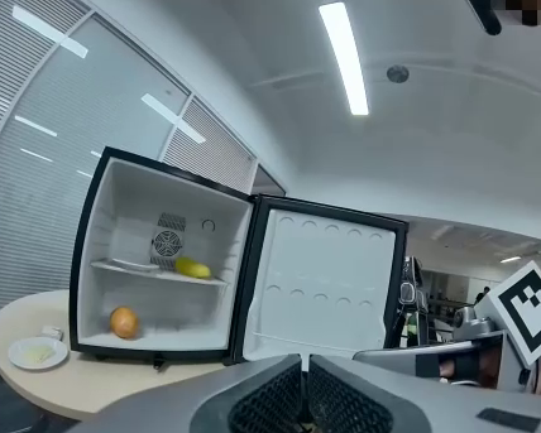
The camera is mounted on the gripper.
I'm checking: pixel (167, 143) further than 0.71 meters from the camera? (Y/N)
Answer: Y
